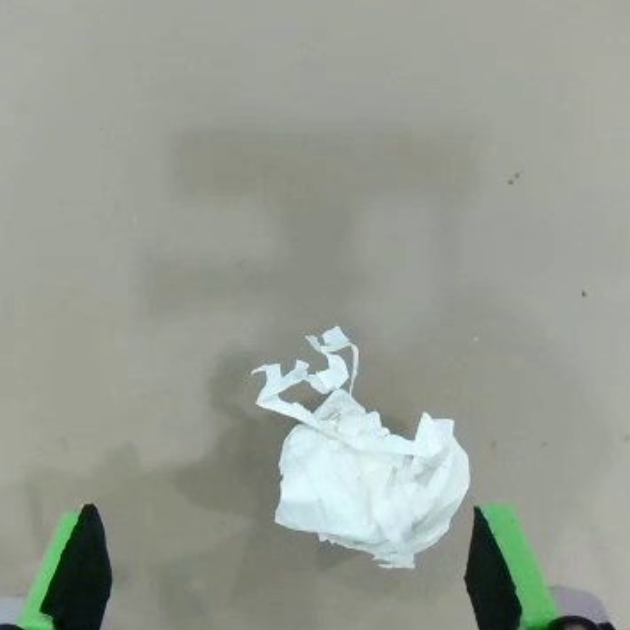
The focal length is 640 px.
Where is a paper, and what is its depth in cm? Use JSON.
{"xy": [375, 490], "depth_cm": 14.2}
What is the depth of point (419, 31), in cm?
15.7
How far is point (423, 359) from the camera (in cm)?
16.8
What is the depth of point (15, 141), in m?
0.158
